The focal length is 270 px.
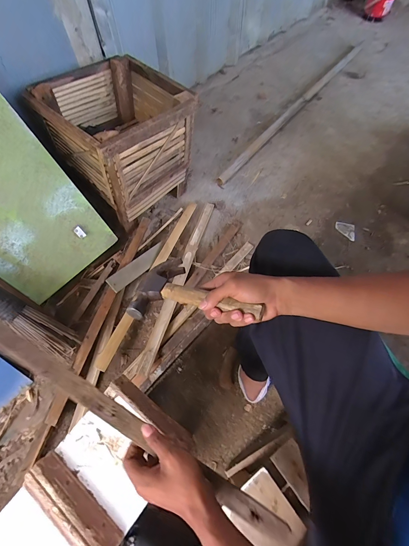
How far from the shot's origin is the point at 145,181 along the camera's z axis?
0.844 m

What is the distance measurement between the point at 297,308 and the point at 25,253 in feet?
2.465

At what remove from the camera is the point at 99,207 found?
3.291ft

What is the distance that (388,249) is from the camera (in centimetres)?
105.3

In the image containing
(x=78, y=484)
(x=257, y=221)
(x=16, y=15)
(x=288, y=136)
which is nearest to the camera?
(x=78, y=484)

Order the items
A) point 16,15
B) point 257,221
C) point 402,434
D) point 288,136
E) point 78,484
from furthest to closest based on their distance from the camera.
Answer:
1. point 288,136
2. point 257,221
3. point 16,15
4. point 78,484
5. point 402,434

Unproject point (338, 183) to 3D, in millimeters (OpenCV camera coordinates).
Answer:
(586, -391, 1193)

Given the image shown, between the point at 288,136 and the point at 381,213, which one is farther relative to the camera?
the point at 288,136

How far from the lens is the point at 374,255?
1.032 metres

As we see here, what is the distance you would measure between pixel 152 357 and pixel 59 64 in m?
0.937

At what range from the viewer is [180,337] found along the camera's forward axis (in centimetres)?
84.6

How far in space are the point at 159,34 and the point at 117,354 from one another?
1.154m

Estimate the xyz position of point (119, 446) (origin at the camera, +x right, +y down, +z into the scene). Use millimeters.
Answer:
(-148, 303, 483)

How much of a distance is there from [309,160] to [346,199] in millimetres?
249

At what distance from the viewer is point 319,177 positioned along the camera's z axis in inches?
47.60

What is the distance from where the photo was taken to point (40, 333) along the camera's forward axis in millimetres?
734

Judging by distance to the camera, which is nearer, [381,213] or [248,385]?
[248,385]

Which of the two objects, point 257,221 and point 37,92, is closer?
point 37,92

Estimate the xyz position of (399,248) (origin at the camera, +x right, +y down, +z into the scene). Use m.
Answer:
(0.754, -0.097, 1.064)

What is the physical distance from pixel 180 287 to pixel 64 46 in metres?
0.876

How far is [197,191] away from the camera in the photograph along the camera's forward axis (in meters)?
1.077

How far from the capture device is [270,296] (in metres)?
0.394

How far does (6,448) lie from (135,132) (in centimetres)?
89.7
